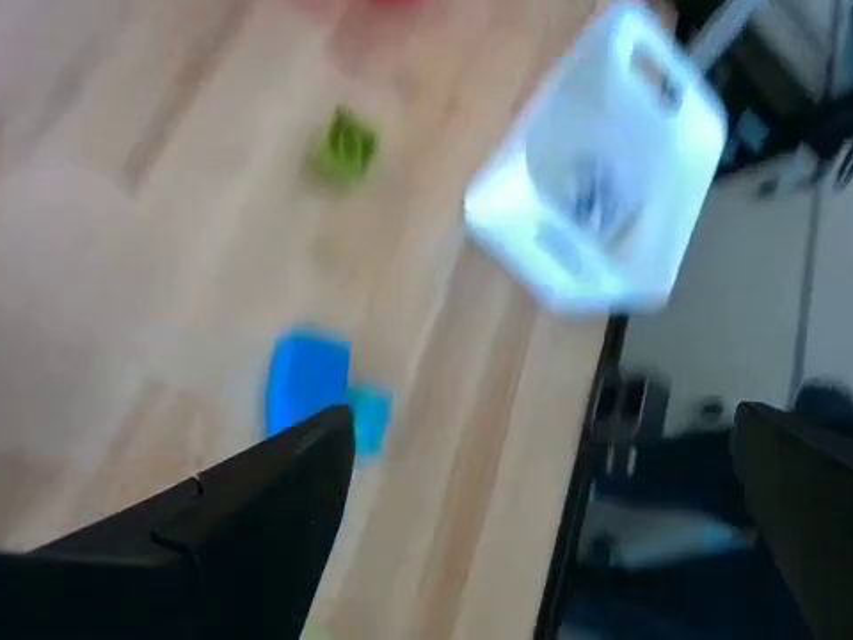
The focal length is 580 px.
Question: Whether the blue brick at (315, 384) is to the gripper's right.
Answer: No.

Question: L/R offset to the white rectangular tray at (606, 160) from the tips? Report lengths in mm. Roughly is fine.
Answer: 77 right

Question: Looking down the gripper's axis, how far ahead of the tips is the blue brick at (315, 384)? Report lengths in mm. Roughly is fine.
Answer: 164

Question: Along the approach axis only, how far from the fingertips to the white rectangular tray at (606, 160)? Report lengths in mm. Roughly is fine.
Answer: 379

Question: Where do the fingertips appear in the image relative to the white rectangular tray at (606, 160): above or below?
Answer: Below.

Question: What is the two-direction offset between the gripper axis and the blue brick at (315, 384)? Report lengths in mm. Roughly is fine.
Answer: 101 left, then 71 down

